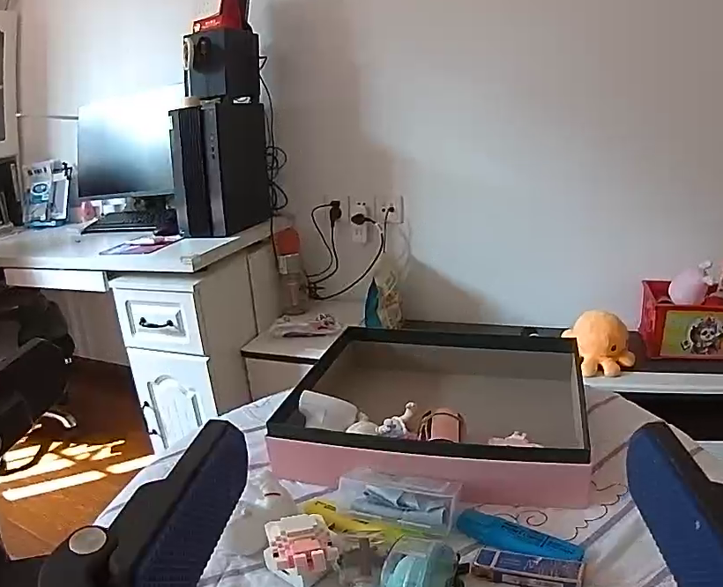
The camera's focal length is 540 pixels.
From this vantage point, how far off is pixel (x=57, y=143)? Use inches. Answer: approximately 80.4 in
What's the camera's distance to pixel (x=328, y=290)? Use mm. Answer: approximately 1746 mm
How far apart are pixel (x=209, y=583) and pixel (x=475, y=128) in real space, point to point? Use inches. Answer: approximately 55.2 in
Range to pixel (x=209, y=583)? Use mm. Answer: approximately 348 mm
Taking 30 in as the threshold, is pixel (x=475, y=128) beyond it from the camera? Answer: yes
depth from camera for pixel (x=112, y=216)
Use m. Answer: approximately 1.872 m
